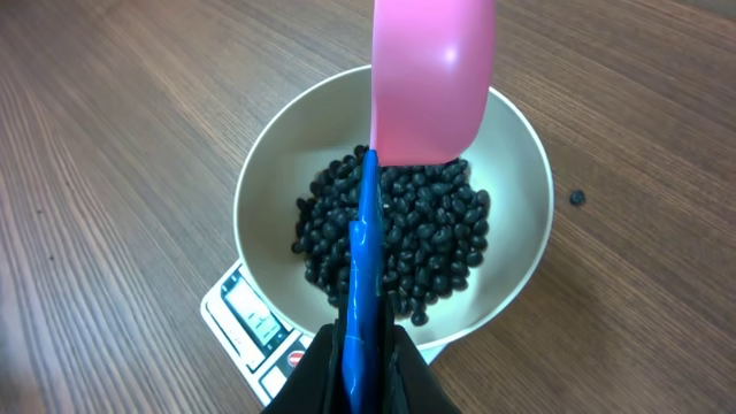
(1) Find the distance between the blue handle at x=368, y=253 and the camera. I need it in millimeters. Roughly is fine.
Solution: 92 millimeters
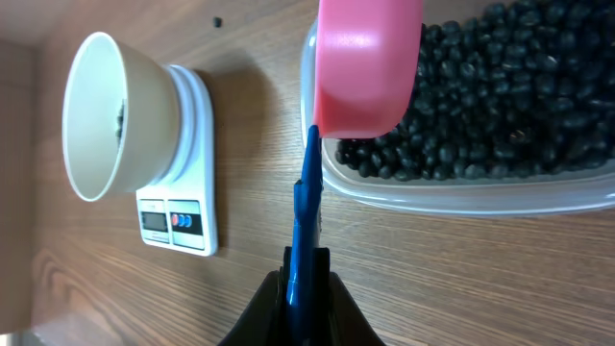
(2) Find the distance between the pink scoop at x=370, y=58 and the camera. I need it in millimeters. Roughly is fine.
Solution: 111 millimeters
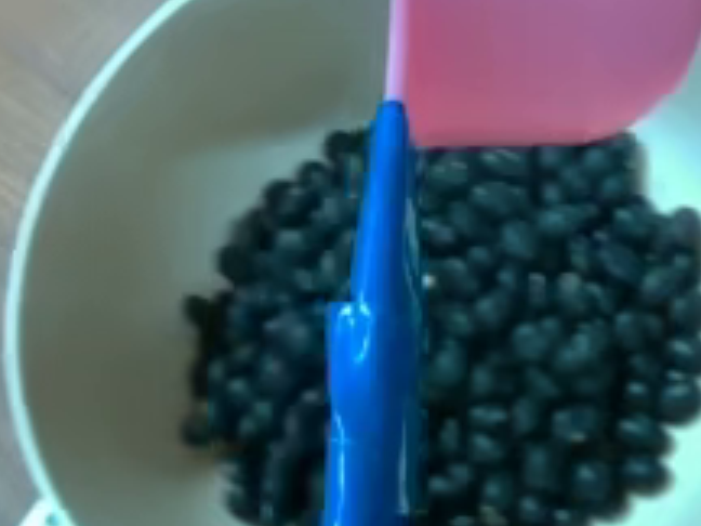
(3) Find the distance between point x=150, y=426 and the camera. I need it in millimeters. Roughly is fine.
Solution: 249 millimeters
